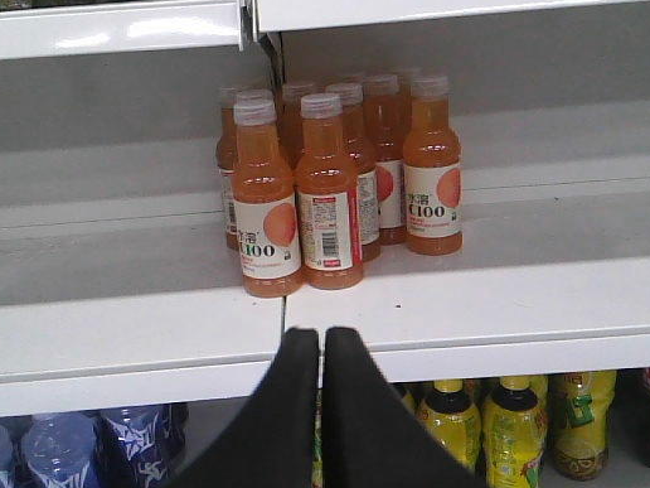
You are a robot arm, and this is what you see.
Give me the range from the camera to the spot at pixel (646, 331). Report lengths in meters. 0.538 m
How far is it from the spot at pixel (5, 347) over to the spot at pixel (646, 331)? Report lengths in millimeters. 573 mm
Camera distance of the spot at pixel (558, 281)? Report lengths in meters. 0.626 m
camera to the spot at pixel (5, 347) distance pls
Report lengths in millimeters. 590 mm
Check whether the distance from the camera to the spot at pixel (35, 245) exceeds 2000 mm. No
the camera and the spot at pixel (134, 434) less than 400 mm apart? No
